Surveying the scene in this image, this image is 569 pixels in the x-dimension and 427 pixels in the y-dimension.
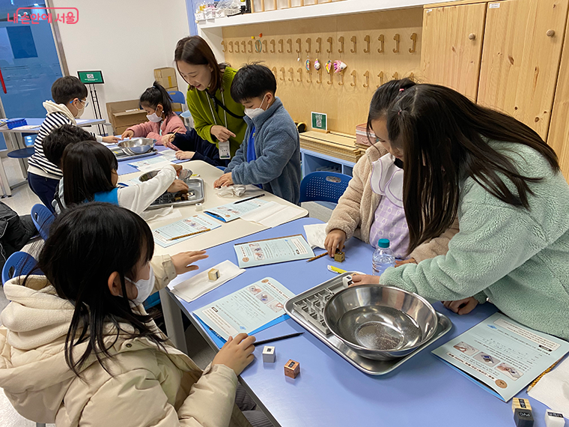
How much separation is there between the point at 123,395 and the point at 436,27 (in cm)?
254

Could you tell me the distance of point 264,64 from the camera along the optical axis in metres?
4.68

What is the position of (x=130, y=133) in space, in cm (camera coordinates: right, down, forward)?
(-141, -73, 359)

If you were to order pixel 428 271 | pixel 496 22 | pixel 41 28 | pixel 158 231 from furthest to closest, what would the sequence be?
pixel 41 28 > pixel 496 22 > pixel 158 231 > pixel 428 271

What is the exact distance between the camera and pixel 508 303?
1016 mm

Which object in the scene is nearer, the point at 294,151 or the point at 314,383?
the point at 314,383

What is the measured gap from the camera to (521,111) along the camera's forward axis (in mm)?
2125

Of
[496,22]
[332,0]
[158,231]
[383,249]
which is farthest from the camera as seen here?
[332,0]

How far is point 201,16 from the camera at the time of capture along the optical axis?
15.7 ft

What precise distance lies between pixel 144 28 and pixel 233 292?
6153 millimetres

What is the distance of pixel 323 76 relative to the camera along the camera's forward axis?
3969mm

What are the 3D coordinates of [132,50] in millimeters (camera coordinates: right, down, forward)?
(-2380, -2543, 6113)

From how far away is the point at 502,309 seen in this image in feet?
3.43

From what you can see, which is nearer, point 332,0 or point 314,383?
point 314,383

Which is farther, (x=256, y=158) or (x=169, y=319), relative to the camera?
(x=256, y=158)

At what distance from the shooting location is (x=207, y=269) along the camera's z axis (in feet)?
4.63

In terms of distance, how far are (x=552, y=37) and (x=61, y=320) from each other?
2354 millimetres

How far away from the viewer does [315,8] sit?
3.35 m

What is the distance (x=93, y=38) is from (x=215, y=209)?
5241mm

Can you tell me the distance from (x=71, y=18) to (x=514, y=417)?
6710 millimetres

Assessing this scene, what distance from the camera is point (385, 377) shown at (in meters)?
0.89

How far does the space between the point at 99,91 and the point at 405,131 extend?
6.23m

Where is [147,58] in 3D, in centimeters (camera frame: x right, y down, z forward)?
(-220, -248, 627)
